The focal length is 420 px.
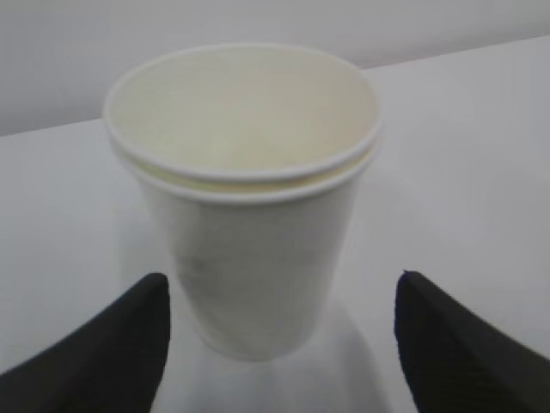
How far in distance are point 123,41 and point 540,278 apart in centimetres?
25.8

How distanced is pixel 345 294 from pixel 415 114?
15.9 centimetres

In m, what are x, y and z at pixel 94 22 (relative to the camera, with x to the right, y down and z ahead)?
(-0.108, -0.101, 0.253)

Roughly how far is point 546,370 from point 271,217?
56mm

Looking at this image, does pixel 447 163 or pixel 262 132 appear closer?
pixel 262 132

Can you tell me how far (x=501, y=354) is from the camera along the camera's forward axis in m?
0.08

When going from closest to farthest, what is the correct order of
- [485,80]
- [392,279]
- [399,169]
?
[392,279] → [399,169] → [485,80]

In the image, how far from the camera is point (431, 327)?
95 mm

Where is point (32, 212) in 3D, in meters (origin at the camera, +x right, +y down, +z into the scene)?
(-0.117, 0.010, 0.206)

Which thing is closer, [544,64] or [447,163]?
[447,163]

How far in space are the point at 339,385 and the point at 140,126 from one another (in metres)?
0.10

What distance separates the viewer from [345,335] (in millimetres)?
152

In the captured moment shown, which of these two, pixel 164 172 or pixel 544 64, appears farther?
pixel 544 64

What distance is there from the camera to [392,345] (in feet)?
0.49

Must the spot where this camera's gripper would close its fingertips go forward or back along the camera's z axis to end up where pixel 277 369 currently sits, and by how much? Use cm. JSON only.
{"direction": "forward", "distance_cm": 2.3}

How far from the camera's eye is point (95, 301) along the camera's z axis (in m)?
0.16

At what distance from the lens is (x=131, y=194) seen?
21.5 cm

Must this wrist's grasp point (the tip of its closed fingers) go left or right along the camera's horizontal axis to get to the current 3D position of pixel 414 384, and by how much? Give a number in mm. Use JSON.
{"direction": "right", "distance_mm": 32}

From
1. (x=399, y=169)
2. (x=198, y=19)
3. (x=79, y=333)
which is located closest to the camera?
(x=79, y=333)

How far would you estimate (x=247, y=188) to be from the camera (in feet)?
0.30

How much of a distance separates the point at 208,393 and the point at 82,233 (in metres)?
0.10

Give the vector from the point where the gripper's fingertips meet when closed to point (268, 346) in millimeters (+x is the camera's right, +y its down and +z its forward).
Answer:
(-5, 15, 20)

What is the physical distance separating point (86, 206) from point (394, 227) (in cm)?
14.9

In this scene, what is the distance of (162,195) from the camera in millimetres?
93

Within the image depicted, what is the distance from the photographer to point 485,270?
17.5 centimetres

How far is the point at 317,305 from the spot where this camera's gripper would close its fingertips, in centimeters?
3.0

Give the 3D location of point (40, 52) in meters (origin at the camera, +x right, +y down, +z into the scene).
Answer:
(-0.139, -0.083, 0.253)
